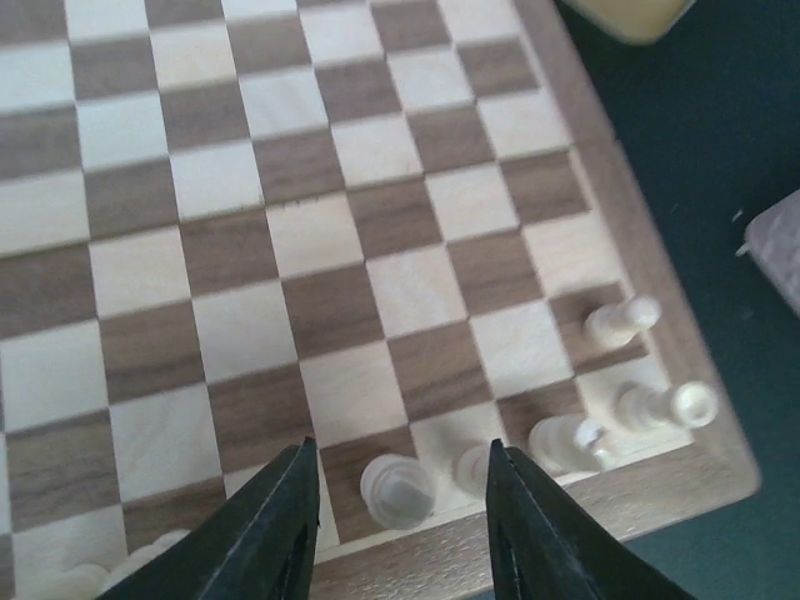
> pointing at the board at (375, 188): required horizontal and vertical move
1.2 cm left; 3.0 cm up
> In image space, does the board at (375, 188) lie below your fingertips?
No
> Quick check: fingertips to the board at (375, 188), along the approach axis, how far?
Around 11.4 cm
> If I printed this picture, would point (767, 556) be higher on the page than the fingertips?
No
